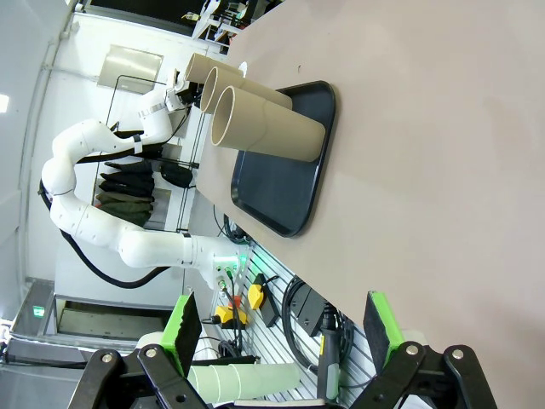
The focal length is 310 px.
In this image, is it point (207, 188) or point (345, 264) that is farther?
point (207, 188)

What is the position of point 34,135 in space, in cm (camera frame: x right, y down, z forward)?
(-324.6, -109.1, 319.1)

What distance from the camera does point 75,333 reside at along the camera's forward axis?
424.5 centimetres

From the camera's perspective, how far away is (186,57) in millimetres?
3844

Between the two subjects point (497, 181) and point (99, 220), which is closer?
point (497, 181)

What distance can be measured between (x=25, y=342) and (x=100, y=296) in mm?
1617

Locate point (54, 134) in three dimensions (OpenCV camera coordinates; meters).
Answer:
(-2.987, -1.105, 3.349)

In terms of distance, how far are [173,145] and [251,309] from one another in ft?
12.19

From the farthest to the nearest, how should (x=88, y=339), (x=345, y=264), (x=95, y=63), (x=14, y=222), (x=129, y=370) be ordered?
1. (x=88, y=339)
2. (x=95, y=63)
3. (x=14, y=222)
4. (x=345, y=264)
5. (x=129, y=370)

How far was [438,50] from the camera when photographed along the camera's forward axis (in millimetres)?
287

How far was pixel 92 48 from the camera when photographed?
3.25 metres

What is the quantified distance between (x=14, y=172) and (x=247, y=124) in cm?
405.2

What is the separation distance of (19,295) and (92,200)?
1.85 m

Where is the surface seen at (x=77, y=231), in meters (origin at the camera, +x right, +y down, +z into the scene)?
(-0.578, 0.046, 0.785)

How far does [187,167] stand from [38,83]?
96.98 inches

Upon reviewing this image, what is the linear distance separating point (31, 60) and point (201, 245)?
354.0 centimetres

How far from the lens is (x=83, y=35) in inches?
123.45

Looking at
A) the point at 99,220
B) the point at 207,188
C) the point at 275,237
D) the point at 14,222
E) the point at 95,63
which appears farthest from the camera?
the point at 95,63

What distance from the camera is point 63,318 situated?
170.69 inches

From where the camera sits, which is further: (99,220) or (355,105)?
(99,220)

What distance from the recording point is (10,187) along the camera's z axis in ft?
9.20

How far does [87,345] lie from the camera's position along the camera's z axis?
10.009 ft

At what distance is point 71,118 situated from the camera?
3.41 m
